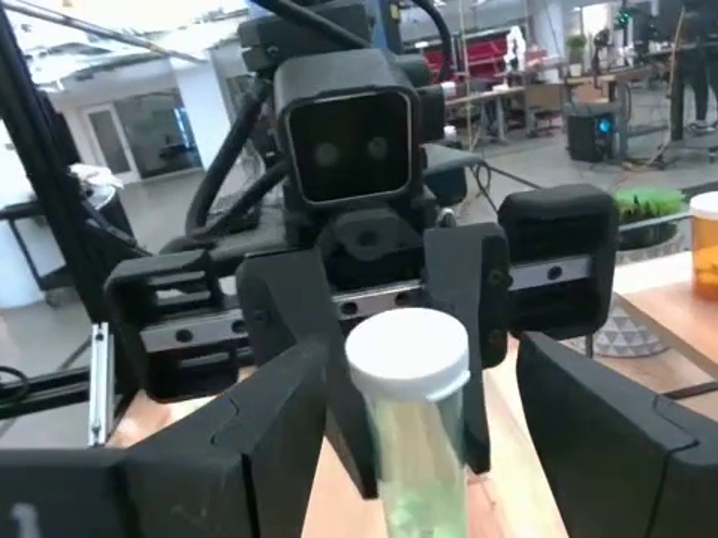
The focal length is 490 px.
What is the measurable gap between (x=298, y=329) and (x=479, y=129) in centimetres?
575.5

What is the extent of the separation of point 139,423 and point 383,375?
1.946ft

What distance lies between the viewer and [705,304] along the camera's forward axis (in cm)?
31.3

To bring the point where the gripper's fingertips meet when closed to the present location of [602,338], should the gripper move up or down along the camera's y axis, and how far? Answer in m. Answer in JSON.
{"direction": "down", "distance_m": 0.057}

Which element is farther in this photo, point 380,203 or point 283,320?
point 380,203

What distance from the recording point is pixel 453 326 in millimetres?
105

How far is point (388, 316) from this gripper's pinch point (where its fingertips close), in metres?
0.012

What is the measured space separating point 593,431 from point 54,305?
14.760ft

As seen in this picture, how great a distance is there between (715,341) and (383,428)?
0.269m

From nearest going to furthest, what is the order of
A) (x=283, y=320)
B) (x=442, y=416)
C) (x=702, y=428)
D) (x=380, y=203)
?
(x=702, y=428) < (x=442, y=416) < (x=283, y=320) < (x=380, y=203)

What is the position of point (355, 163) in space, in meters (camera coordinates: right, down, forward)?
(-0.001, -0.038, 0.175)

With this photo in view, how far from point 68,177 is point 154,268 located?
0.511m

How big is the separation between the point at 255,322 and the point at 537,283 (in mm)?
107

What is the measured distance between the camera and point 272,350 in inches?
6.19

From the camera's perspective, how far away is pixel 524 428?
1.472 feet

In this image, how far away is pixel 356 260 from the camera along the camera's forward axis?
0.597 ft

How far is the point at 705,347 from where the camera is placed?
0.897ft

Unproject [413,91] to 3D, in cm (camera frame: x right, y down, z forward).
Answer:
(1.9, -6.0, 16.3)

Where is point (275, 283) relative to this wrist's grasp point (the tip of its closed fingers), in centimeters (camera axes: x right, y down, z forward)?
(-4.2, -1.5, 4.7)

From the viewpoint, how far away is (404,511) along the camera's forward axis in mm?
114

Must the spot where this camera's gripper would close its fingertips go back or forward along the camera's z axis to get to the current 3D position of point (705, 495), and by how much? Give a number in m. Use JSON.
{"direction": "back", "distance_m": 0.057}

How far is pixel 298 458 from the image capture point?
3.22 inches

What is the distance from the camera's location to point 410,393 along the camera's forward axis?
0.095m

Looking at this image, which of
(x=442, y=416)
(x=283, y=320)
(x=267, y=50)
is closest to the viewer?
(x=442, y=416)

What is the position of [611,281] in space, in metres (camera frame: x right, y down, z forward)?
(0.101, 0.005, 0.188)

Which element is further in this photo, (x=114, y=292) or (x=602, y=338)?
(x=602, y=338)
